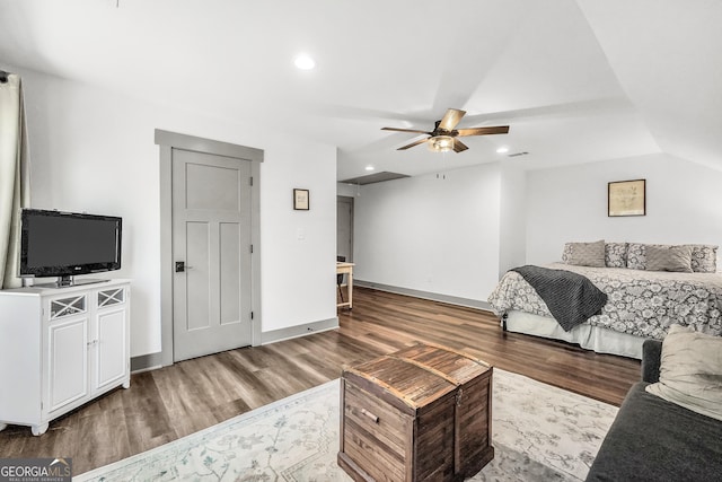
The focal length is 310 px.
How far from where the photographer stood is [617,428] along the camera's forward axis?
130 centimetres

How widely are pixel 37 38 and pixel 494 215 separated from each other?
5576 mm

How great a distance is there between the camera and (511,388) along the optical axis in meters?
2.61

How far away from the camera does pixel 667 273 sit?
379cm

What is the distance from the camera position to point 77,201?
102 inches

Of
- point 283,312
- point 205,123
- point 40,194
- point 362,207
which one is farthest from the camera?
point 362,207

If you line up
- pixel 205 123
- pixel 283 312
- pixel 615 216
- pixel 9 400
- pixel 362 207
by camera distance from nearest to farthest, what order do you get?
pixel 9 400 → pixel 205 123 → pixel 283 312 → pixel 615 216 → pixel 362 207

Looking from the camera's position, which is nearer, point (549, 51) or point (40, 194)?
point (549, 51)

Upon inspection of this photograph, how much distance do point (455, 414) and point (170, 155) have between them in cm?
322

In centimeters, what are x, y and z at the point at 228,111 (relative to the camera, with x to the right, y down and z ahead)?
(-133, -130, 315)

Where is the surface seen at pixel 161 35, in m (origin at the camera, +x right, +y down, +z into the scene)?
(-1.23, -1.27, 1.94)

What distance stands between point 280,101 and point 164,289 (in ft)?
6.88

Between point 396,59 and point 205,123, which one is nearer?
point 396,59

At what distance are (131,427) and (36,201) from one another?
1859mm

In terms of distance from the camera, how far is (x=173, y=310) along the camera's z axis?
10.1ft

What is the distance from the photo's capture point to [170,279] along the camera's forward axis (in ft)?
9.99

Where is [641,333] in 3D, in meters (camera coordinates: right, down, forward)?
(2.87, 0.95, 3.21)

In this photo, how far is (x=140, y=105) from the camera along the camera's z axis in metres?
2.88

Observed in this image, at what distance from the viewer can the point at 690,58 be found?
167 centimetres

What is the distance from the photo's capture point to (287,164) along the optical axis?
385 centimetres

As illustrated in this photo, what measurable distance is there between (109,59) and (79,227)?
48.9 inches

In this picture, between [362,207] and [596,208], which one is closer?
[596,208]

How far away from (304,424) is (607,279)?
11.7 feet
